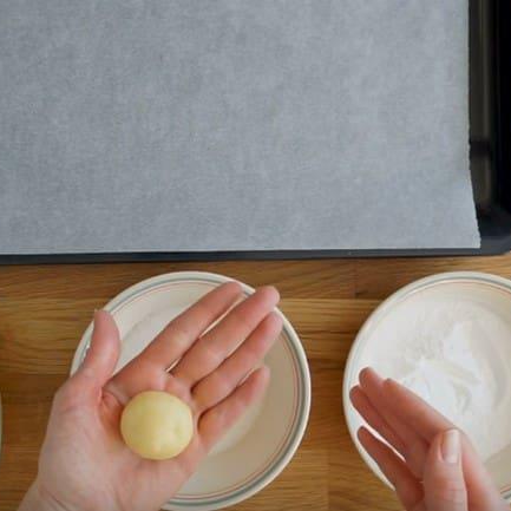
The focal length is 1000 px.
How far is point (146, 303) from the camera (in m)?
0.544
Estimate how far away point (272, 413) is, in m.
0.541
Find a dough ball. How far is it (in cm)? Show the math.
Position in the image: (157, 425)
Edges: (122, 417), (192, 432)
Apparent span = √((192 - 122)² + (432 - 417)²) = 72 px
Physical span ≈ 3.4 cm
Depth = focal length × physical span / apparent span = 1000 × 3.4 / 72 = 47.2 cm
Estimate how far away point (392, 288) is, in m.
0.560
